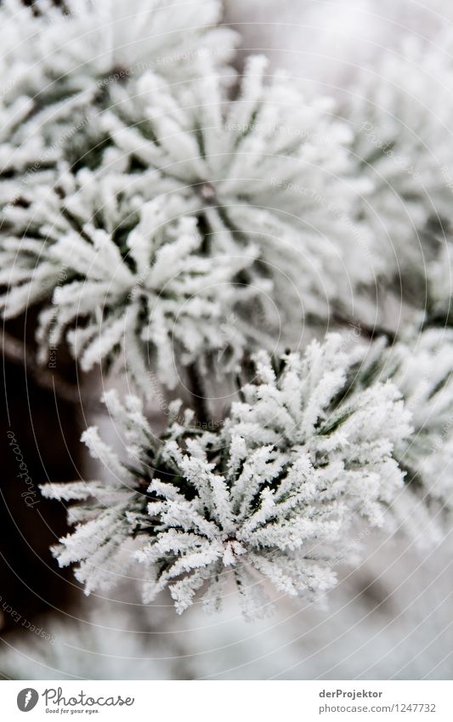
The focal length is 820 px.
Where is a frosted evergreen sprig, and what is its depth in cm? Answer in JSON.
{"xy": [242, 487], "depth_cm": 28.0}
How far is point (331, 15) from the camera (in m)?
0.301
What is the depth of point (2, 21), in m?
0.300
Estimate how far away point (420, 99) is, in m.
0.283
